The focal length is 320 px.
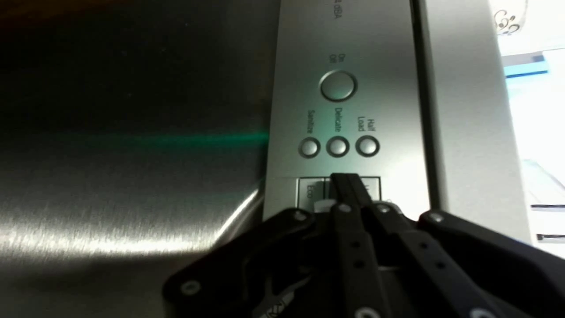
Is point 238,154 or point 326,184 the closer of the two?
point 326,184

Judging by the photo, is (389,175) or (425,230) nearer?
(425,230)

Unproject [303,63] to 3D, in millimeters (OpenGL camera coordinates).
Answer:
(12, 64, -215)

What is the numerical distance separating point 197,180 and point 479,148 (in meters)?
0.17

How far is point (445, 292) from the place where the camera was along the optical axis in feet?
0.25

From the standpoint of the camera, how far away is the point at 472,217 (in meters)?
0.17

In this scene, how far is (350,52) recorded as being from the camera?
0.690 ft

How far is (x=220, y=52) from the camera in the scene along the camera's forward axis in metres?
0.25

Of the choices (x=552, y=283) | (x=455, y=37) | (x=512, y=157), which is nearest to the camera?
(x=552, y=283)

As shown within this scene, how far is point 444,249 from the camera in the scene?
4.48 inches

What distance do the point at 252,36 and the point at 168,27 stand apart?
0.290ft

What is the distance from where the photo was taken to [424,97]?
20.0 cm

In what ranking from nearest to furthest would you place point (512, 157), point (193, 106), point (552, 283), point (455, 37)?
point (552, 283) → point (512, 157) → point (455, 37) → point (193, 106)

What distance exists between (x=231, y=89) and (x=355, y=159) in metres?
0.11

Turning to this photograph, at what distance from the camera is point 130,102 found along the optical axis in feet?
0.87

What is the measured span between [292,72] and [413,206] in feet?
0.37

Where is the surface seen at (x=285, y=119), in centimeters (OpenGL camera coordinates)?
(0.1, 2.6, -20.4)

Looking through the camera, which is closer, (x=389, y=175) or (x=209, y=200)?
(x=389, y=175)

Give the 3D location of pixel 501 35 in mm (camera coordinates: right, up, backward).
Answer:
(304, 174, -454)

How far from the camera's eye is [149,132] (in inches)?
9.69

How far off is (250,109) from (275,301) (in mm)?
143

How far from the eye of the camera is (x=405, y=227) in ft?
0.37

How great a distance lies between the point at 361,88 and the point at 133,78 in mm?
192
